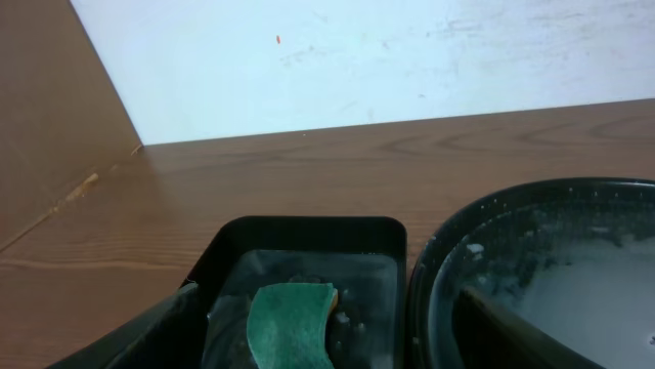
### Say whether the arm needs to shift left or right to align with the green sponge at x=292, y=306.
left

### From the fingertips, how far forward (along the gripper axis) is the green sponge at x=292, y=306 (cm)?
11.7

